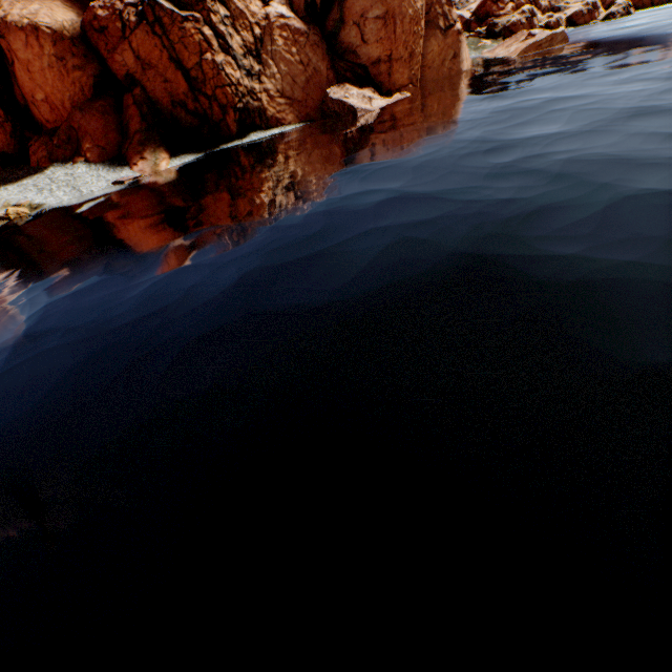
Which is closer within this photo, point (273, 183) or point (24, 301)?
point (24, 301)

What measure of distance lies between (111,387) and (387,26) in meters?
50.0

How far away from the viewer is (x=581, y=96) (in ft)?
84.0

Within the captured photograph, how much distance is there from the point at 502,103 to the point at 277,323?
101 ft

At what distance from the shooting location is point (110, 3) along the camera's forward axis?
34.7 meters

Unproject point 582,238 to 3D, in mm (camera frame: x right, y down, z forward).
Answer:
(8513, -3358, 11617)

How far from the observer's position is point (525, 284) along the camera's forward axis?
10367 millimetres

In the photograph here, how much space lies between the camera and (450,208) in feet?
50.3

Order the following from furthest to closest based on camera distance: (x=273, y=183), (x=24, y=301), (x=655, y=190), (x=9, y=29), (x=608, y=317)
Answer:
(x=9, y=29) → (x=273, y=183) → (x=24, y=301) → (x=655, y=190) → (x=608, y=317)

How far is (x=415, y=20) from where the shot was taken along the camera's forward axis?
132 feet

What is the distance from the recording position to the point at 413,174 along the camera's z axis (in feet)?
64.5

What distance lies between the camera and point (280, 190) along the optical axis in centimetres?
2230

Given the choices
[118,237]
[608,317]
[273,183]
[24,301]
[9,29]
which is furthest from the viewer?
[9,29]

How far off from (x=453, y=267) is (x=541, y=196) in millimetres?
6580

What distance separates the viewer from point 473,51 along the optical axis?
59719mm

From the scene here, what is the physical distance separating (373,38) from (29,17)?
3698cm

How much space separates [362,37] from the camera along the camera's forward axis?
1594 inches

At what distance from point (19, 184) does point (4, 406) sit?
131 ft

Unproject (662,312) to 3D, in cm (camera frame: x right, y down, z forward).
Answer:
(830, -60, 855)

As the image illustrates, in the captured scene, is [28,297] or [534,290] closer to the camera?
[534,290]

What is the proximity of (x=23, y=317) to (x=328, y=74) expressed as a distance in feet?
135

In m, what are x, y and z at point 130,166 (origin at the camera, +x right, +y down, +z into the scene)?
(-22.05, -18.22, 36.09)

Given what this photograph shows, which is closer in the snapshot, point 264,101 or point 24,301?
point 24,301
